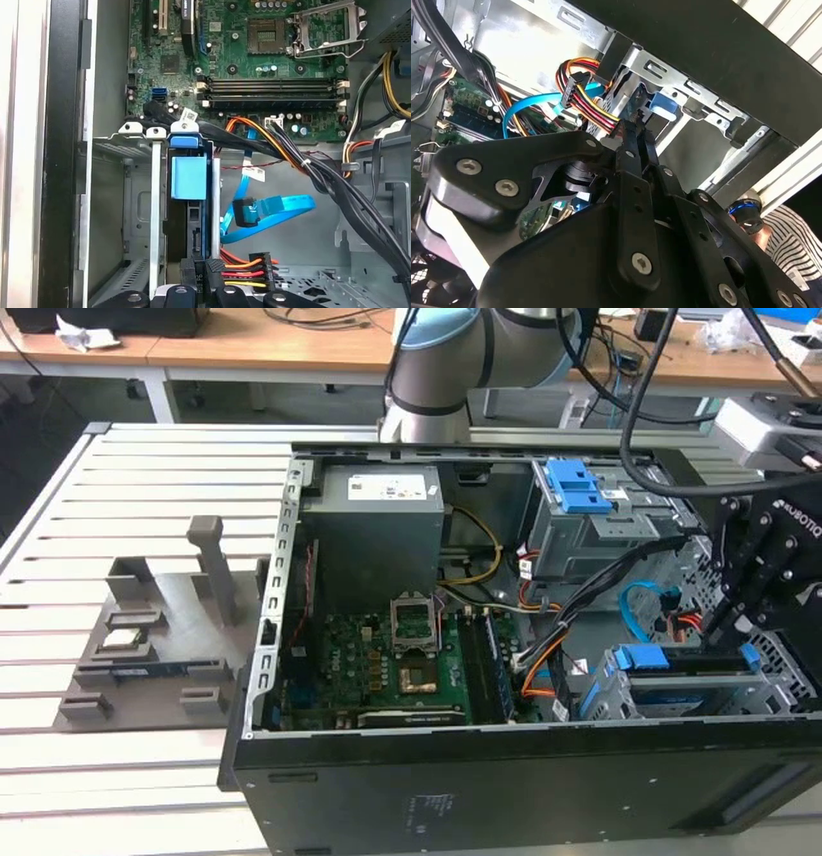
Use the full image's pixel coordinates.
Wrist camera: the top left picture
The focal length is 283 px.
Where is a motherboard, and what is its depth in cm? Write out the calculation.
Location: (269, 54)
Opposite edges: (128, 66), (346, 66)
Span in the image = 346 - 128 = 218 px
Physical span ≈ 24.3 cm
Distance from the camera = focal length × physical span / span in the image = 283 × 24.3 / 218 = 31.5 cm
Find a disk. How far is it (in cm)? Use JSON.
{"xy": [190, 204], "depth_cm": 17.7}
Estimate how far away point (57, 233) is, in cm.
16.0
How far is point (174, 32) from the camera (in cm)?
32.5
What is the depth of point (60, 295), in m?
0.158
